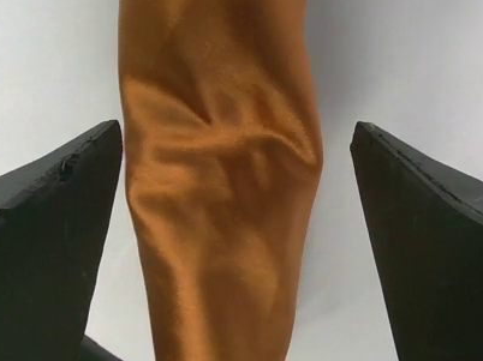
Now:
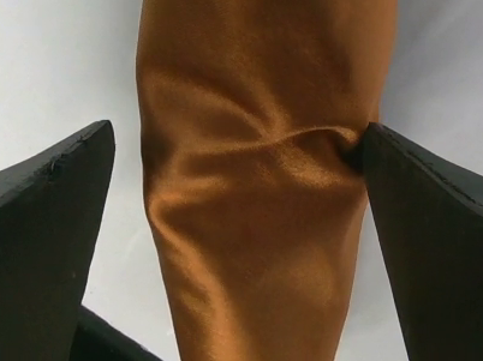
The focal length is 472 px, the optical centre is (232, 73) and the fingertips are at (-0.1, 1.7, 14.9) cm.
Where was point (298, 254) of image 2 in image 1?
[254, 247]
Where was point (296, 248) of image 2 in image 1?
[252, 241]
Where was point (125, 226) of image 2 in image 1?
[114, 241]
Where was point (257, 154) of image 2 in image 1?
[216, 156]
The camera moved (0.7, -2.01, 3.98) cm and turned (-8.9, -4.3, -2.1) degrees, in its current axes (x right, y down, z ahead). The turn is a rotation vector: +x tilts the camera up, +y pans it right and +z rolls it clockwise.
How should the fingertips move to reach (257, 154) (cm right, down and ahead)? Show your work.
In image 1: (216, 156)
Lens distortion: small
With the camera's turn undone = (216, 156) rotated by (8.9, 4.3, 2.1) degrees = (250, 82)
Disparity in y = 82 - 154 = -72 px
Pixels from centre = 82 - 73 = 9 px
Depth = (focal length * move down - pixels from centre * move ahead) / disparity = (472 * (-2.01) - 9 * 3.98) / (-72) = (-948.72 - 35.82) / (-72) = -984.54 / (-72) = 13.7 cm
Right of the camera = (x - centre x) * depth / focal length = (257 - 232) * 13.7 / 472 = 0.7 cm
Down from the camera = (y - centre y) * depth / focal length = (154 - 73) * 13.7 / 472 = 2.4 cm
Offset = (right, down, depth) - fingertips = (0.7, 2.4, 13.7) - (-0.1, 1.7, 14.9) = (0.8, 0.7, -1.2) cm
Would the fingertips close on that exact spot? yes
